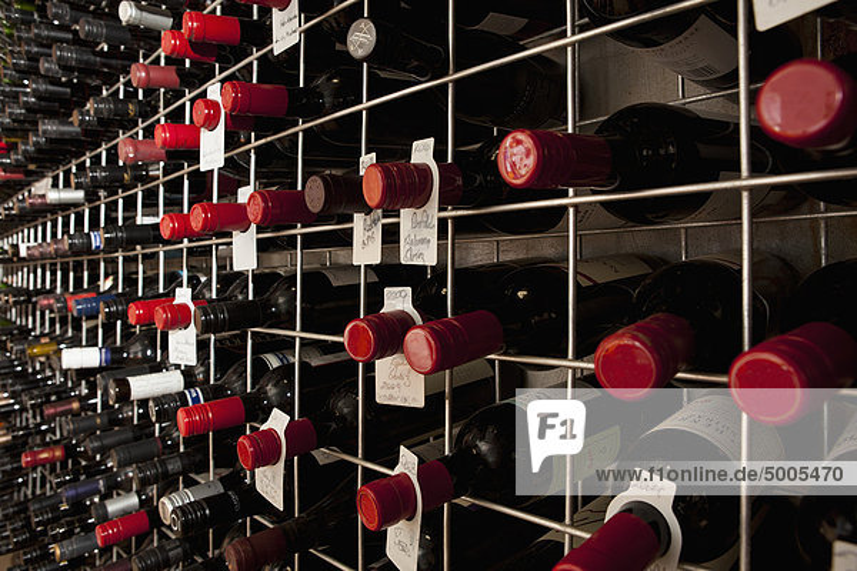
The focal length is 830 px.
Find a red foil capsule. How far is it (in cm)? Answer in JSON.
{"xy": [553, 160], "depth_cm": 41.8}
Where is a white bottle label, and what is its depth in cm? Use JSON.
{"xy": [724, 428], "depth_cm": 42.9}
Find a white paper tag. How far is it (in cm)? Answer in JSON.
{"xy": [422, 217], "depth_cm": 53.3}
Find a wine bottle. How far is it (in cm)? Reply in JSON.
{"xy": [646, 163], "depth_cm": 49.0}
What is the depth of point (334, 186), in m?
0.538
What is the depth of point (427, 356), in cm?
46.2
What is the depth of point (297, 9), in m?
0.651
